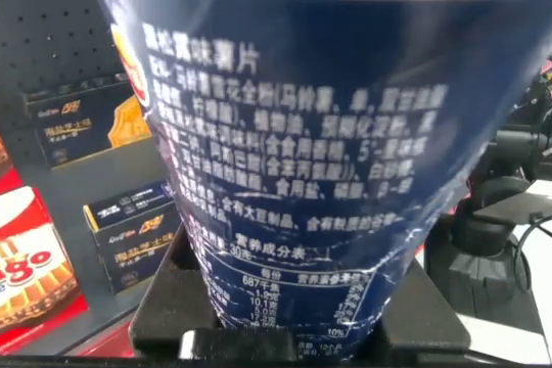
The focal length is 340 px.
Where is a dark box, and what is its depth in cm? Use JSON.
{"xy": [84, 113], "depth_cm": 39.7}
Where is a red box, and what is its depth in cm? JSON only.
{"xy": [2, 294], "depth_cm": 23.4}
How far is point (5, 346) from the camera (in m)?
0.26
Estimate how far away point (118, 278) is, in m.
0.31
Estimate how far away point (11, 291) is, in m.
0.24
